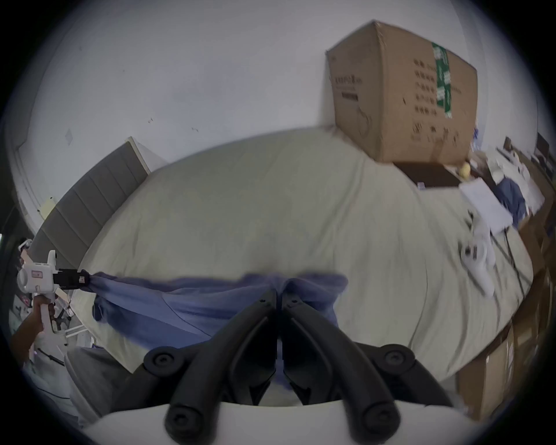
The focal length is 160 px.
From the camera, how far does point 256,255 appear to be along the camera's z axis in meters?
0.308

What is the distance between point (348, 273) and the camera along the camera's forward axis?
246mm

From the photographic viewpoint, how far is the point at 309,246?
299 mm

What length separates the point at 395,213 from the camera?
1.016 ft

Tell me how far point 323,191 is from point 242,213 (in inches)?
8.37

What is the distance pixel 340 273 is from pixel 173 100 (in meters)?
1.317

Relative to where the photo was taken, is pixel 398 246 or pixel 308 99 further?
pixel 308 99

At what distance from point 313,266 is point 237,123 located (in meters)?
1.027

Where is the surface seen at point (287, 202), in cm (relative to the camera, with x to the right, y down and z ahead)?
(2.4, -5.0, 40.3)

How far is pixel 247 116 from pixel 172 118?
1.815 feet

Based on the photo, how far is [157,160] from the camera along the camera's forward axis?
1068mm

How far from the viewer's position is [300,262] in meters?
0.280

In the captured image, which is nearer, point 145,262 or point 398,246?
point 398,246

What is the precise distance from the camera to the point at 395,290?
0.669ft

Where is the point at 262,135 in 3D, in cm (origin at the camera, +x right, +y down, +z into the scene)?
(-9.6, -54.8, 94.0)

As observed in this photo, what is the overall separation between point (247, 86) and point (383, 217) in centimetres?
101.2

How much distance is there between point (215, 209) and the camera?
44.5 centimetres

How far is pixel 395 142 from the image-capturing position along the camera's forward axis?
418 millimetres

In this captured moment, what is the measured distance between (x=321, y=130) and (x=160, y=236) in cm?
91.6

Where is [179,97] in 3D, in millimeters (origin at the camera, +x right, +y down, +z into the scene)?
(-653, -830, 752)

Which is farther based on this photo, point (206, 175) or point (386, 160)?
point (206, 175)

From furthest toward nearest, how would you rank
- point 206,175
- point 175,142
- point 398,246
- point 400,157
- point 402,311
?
point 175,142, point 206,175, point 400,157, point 398,246, point 402,311

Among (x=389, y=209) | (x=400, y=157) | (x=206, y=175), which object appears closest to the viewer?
(x=389, y=209)
